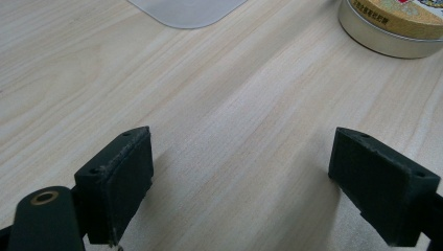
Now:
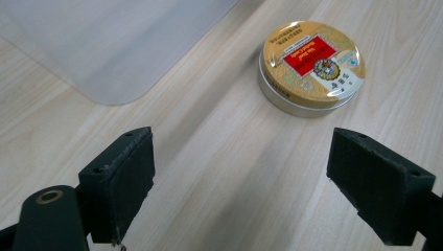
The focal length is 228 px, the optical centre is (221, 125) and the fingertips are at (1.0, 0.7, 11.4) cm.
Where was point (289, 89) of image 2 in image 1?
[389, 12]
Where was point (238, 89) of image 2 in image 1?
[316, 27]
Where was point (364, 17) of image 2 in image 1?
out of view
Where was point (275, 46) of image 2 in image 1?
out of view
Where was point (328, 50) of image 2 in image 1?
out of view
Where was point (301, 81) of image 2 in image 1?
[402, 6]
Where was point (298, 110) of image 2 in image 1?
[394, 42]
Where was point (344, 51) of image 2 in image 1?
out of view
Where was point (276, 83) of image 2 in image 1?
[371, 7]
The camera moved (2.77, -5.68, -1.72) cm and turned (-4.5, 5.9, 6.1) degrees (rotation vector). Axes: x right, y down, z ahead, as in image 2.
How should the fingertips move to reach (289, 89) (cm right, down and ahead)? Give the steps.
In image 1: (389, 12)
Lens distortion: small
Corrected for the turn = (389, 12) rotated by (4.5, -5.9, -6.1) degrees = (348, -19)
Parallax in y = -19 − 89 = -108 px
Pixels from centre = -19 − 125 = -144 px
Depth = (focal length × move down − pixels from centre × move ahead) / parallax = (228 × (-5.68) − (-144) × (-1.72)) / (-108) = (-1295.04 − 247.68) / (-108) = -1542.72 / (-108) = 14.3 cm
Right of the camera = (x − centre x) × depth / focal length = (289 − 221) × 14.3 / 228 = 4.3 cm
Down from the camera = (y − centre y) × depth / focal length = (89 − 125) × 14.3 / 228 = -2.3 cm
From the fingertips = (right, down, depth) − fingertips = (4.3, -2.3, 14.3) − (1.0, 0.7, 11.4) = (3.3, -3.0, 2.9) cm
Is that point where the fingertips would close? no
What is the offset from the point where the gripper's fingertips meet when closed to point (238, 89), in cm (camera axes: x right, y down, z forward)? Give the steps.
In image 1: (316, 27)
Lens distortion: small
Corrected for the turn = (316, 27) rotated by (4.5, -5.9, -6.1) degrees = (281, 0)
Parallax in y = 0 − 89 = -89 px
Pixels from centre = 0 − 125 = -125 px
Depth = (focal length × move down − pixels from centre × move ahead) / parallax = (228 × (-5.68) − (-125) × (-1.72)) / (-89) = (-1295.04 − 215) / (-89) = -1510.04 / (-89) = 17.0 cm
Right of the camera = (x − centre x) × depth / focal length = (238 − 221) × 17.0 / 228 = 1.3 cm
Down from the camera = (y − centre y) × depth / focal length = (89 − 125) × 17.0 / 228 = -2.7 cm
From the fingertips = (right, down, depth) − fingertips = (1.3, -2.7, 17.0) − (1.0, 0.7, 11.4) = (0.3, -3.4, 5.6) cm
Is that point where the fingertips would close? no
